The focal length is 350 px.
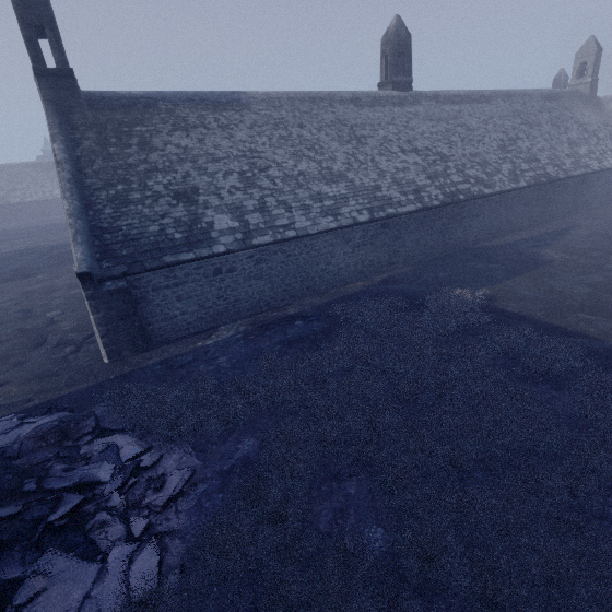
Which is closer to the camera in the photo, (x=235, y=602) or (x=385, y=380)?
(x=235, y=602)

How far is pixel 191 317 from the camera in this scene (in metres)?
13.2

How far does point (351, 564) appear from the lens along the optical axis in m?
5.02

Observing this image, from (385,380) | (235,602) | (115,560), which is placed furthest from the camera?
(385,380)

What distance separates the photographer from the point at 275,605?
4.86 meters

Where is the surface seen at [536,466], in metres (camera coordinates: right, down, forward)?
(4.32, 3.00, 6.64)

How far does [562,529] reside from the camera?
524 centimetres

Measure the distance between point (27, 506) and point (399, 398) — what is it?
801cm

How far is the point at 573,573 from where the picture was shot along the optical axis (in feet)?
15.7

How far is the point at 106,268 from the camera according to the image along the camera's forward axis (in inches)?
445

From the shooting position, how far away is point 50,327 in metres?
15.2

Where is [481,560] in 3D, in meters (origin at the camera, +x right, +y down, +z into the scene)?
(2.60, 3.76, 5.27)

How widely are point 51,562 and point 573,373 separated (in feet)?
38.5

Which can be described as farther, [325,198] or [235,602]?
[325,198]

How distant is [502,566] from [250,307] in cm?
1123

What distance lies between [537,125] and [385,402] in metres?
28.2

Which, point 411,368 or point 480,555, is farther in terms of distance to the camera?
point 411,368

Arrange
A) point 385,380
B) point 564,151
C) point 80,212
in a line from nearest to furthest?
point 385,380 < point 80,212 < point 564,151

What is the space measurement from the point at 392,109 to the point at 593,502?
22.0m

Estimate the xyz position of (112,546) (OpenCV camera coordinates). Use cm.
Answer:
(-330, 409, 600)

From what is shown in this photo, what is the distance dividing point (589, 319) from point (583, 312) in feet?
1.97

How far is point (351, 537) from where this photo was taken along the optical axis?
5.87 meters

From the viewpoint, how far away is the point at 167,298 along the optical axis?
12533 millimetres
